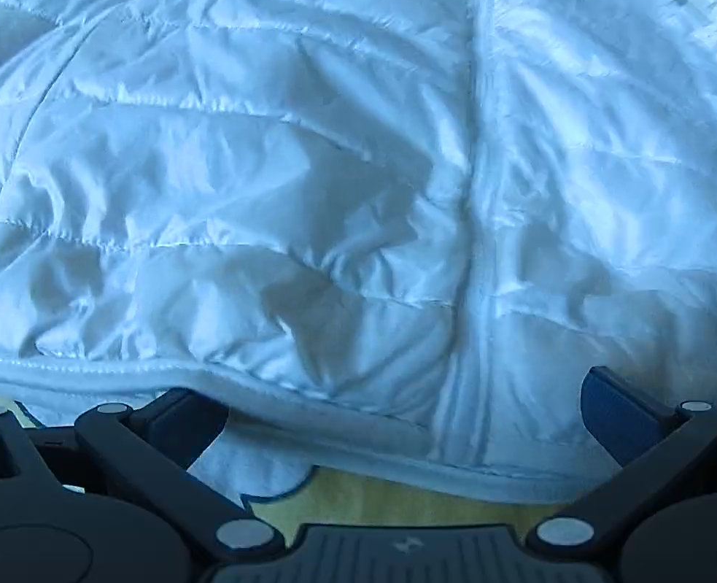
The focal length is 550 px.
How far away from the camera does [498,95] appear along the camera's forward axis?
247 millimetres

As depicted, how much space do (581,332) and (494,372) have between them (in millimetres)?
36

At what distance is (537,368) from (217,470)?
105 mm

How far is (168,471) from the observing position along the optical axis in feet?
0.255

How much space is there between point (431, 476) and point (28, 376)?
12.2 centimetres

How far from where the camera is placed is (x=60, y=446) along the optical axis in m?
0.085

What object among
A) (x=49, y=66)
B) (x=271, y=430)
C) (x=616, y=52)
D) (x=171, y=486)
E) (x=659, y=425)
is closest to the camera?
(x=171, y=486)

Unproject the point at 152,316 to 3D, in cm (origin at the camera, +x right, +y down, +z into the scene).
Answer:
(-5.9, 0.8, 15.0)

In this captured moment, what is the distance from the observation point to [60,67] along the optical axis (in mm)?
188

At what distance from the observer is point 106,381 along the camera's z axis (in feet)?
0.456

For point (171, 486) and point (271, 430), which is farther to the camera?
point (271, 430)

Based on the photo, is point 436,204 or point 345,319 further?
point 436,204

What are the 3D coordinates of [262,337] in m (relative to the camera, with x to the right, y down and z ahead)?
(-0.027, 0.013, 0.153)

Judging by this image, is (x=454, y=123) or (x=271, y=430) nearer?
(x=271, y=430)

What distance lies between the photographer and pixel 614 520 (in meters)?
0.061

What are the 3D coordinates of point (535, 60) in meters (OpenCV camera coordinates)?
(0.094, -0.123, 0.264)

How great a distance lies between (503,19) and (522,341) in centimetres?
20.4

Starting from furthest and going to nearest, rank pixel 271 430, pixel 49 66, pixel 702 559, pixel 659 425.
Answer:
pixel 49 66, pixel 271 430, pixel 659 425, pixel 702 559

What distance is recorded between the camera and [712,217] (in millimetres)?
211

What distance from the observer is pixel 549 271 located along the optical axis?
19.4 cm

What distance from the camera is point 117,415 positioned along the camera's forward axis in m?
0.098

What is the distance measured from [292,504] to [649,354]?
132 millimetres

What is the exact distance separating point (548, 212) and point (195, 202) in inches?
5.47
